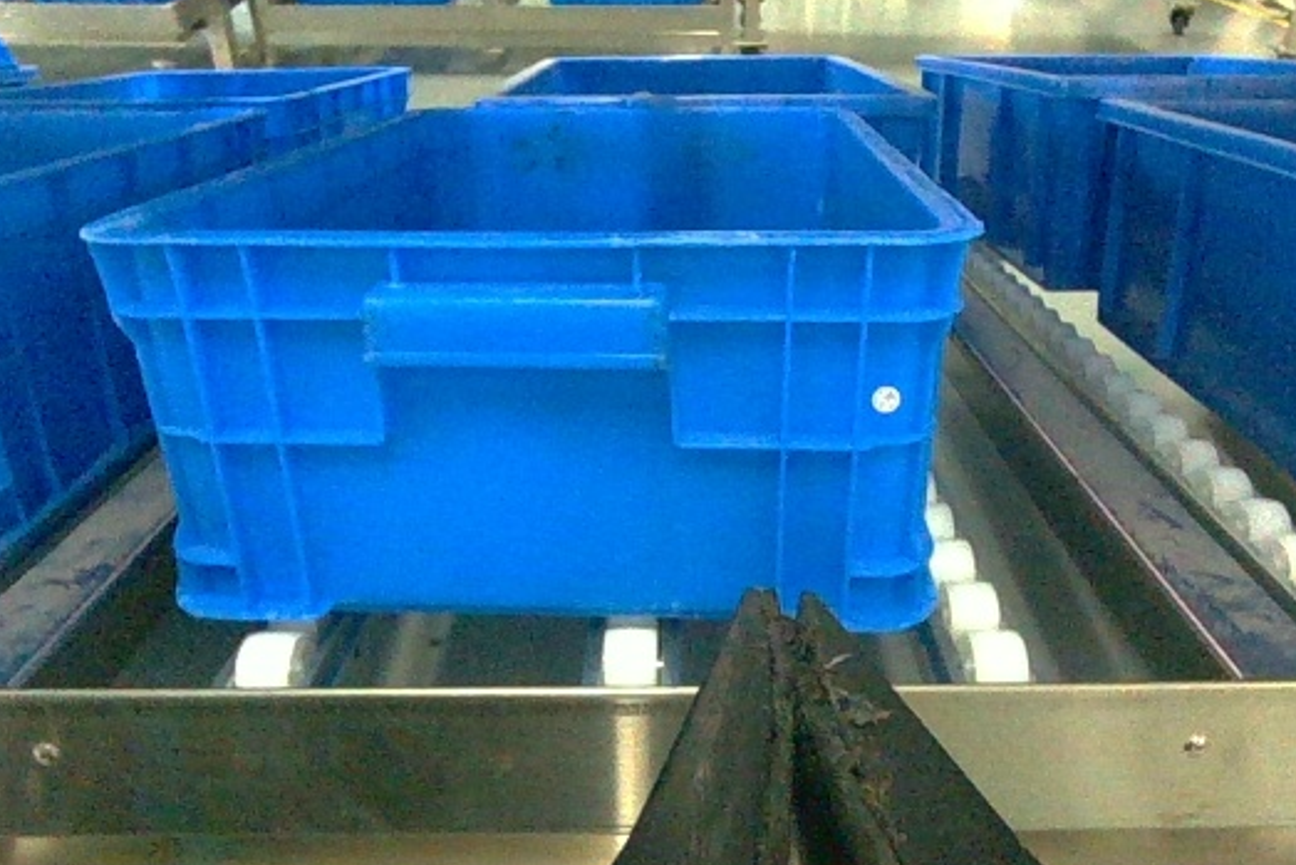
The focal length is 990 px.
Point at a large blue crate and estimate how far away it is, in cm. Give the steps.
Location: (538, 358)
Edges: (140, 356), (938, 369)
Apparent span = √((938 - 140)² + (369 - 356)²) = 798 px
Physical span ≈ 29.1 cm
Distance from the camera = focal length × physical span / apparent span = 990 × 29.1 / 798 = 36.1 cm
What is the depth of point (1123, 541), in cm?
43.8
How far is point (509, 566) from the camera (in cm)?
39.1
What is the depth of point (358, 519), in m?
0.385
